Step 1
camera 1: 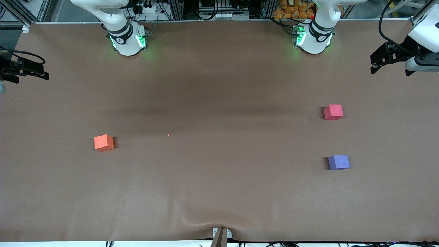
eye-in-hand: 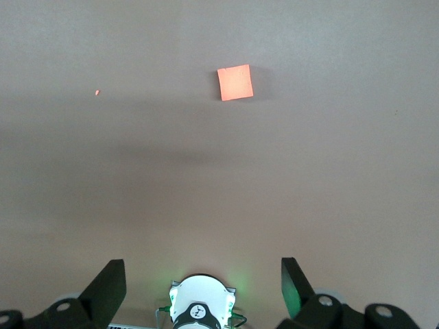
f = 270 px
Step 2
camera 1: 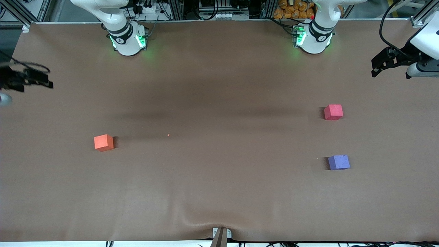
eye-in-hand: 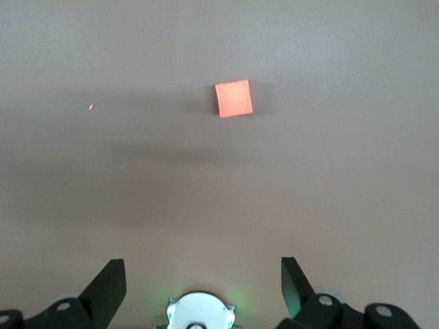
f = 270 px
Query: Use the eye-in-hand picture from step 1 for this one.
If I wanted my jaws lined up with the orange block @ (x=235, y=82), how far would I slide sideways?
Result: Right: 0.042 m.
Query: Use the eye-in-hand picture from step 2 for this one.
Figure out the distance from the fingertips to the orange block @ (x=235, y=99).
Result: 0.401 m.
